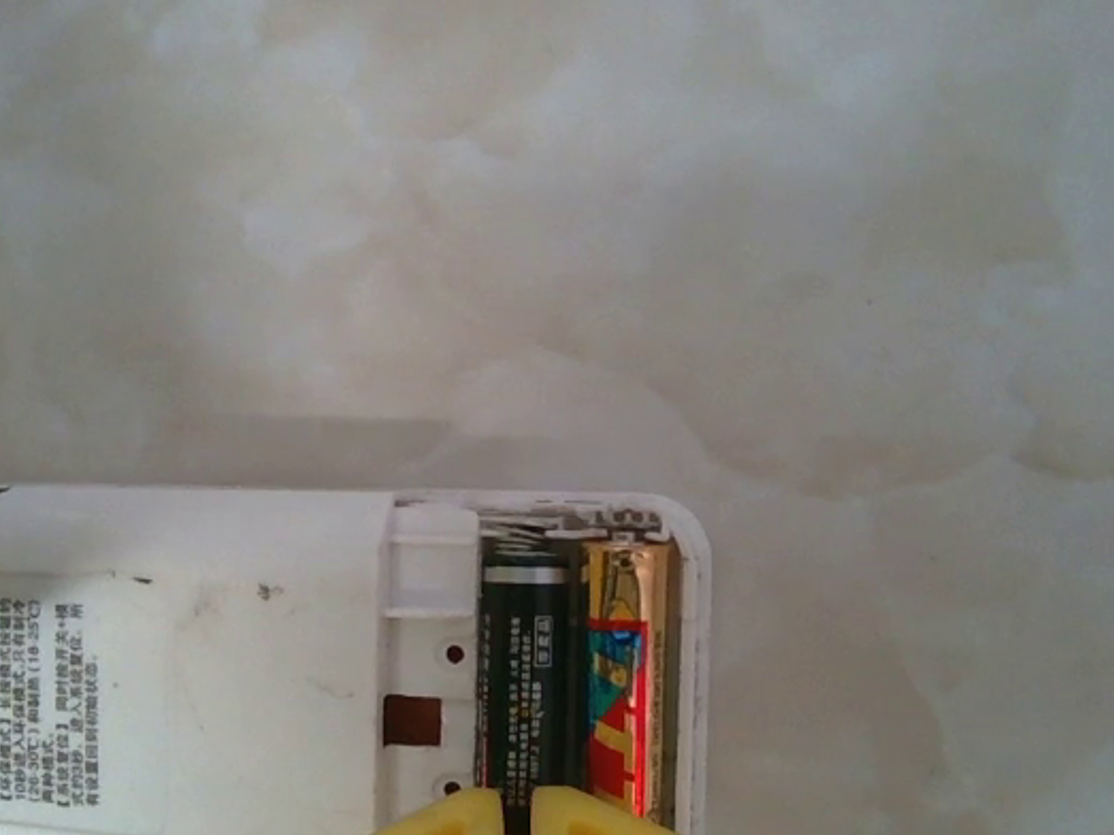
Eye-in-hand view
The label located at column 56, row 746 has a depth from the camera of 103 mm.
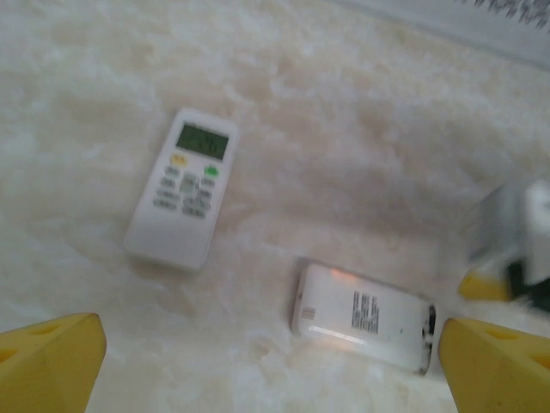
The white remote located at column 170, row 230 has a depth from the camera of 229 mm.
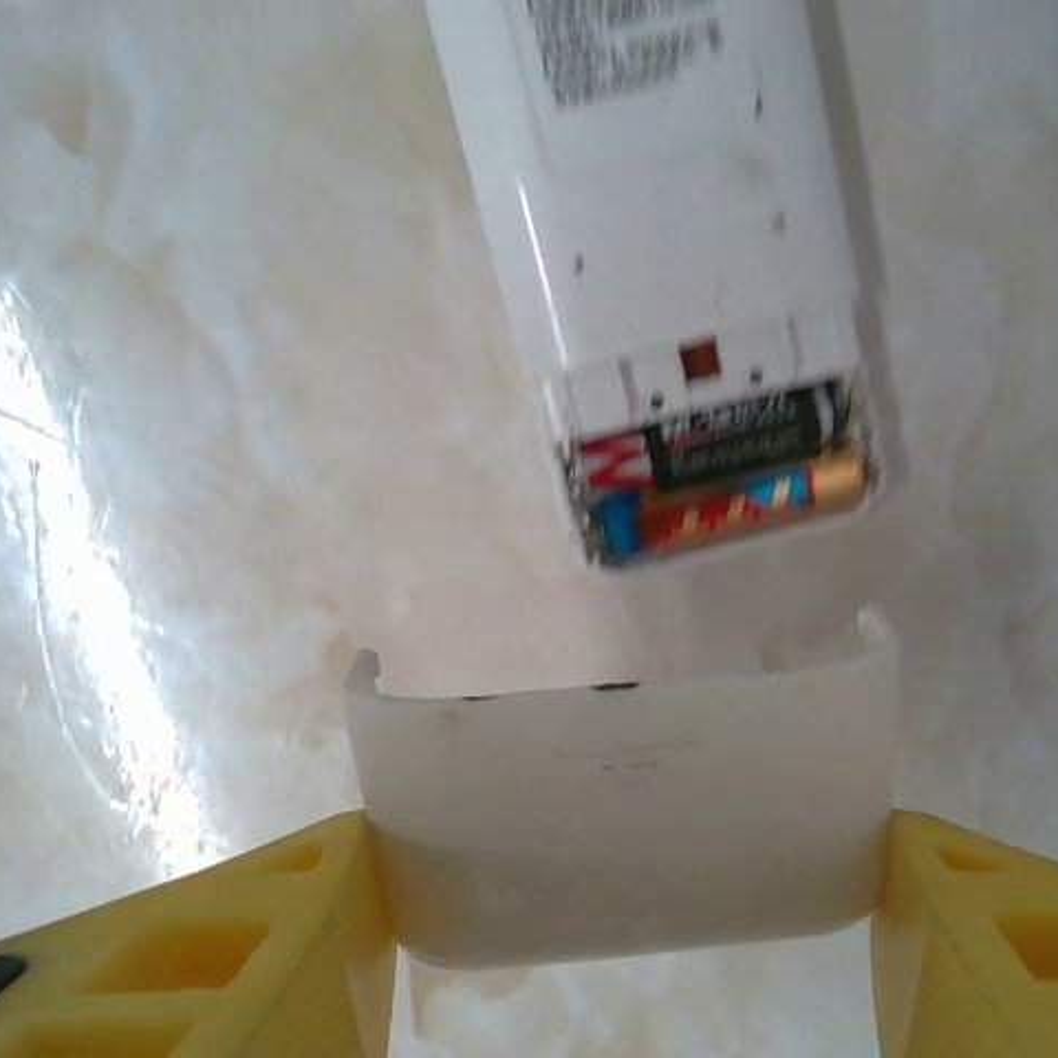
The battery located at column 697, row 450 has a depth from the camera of 135 mm.
